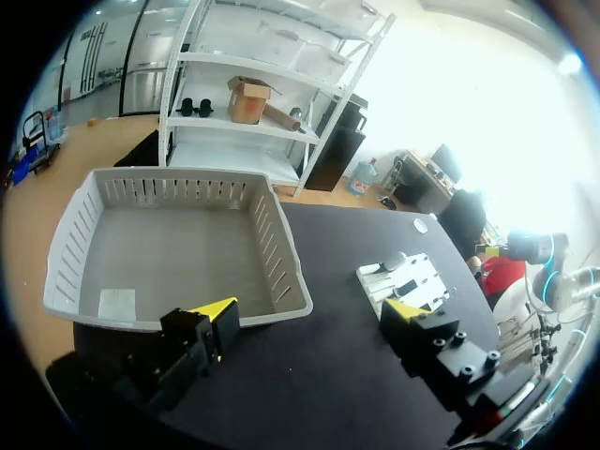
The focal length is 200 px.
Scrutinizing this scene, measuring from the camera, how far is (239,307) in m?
0.24

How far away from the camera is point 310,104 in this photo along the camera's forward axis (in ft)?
4.96

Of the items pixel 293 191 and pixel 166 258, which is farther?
pixel 293 191

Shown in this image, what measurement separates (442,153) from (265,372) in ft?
10.13

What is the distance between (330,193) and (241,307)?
1907 millimetres

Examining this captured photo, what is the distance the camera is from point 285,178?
1.62 m

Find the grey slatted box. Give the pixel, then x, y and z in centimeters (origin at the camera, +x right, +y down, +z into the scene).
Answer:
(282, 247), at (-3.4, 2.4, 25.2)

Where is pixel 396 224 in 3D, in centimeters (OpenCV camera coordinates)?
(27.2, -1.5, 57.6)

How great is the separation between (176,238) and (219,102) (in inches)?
58.38

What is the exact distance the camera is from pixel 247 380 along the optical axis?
0.564ft

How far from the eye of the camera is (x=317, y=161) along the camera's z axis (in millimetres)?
1750

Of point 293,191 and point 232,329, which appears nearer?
point 232,329

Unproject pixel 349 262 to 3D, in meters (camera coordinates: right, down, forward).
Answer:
(0.079, 0.064, 0.378)

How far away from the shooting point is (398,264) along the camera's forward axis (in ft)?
1.18

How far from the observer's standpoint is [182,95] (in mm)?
1019

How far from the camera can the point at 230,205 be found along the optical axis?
347 mm

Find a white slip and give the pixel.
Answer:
[117, 302]

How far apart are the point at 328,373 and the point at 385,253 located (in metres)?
0.31

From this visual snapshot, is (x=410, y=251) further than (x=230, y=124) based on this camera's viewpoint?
No
